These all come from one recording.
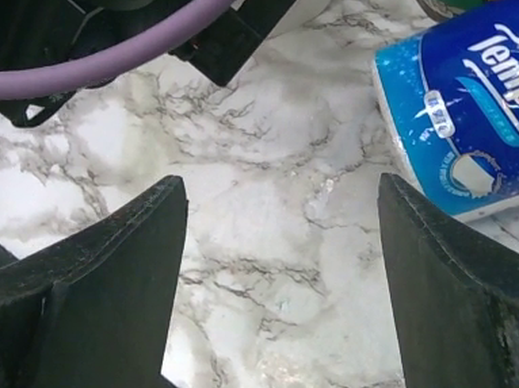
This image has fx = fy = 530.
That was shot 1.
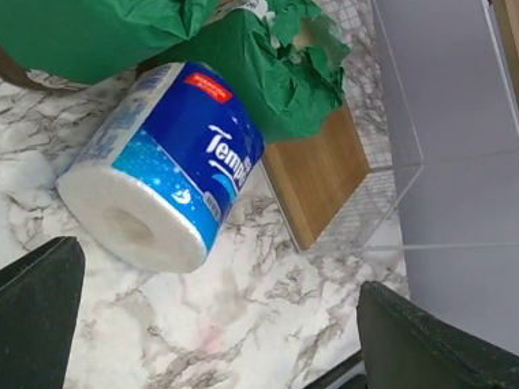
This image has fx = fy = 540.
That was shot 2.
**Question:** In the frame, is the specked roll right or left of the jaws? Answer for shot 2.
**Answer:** left

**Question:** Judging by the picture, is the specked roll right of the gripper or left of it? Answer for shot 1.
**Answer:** right

